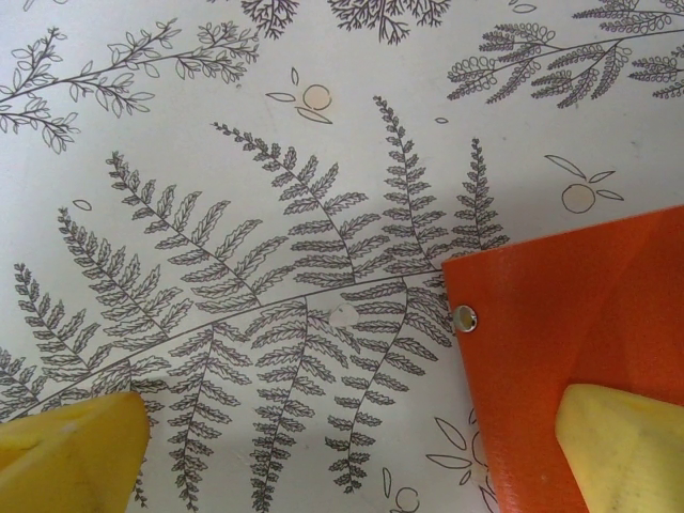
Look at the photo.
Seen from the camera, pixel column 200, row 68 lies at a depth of 11 centimetres.
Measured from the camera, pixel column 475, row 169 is 11 centimetres away.
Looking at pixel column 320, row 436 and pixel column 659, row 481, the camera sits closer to pixel column 659, row 481.
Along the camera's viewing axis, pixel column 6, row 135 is 11 centimetres out.
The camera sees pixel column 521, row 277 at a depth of 9 centimetres.
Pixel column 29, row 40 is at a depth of 11 centimetres.
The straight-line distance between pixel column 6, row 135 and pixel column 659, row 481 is 16 centimetres.
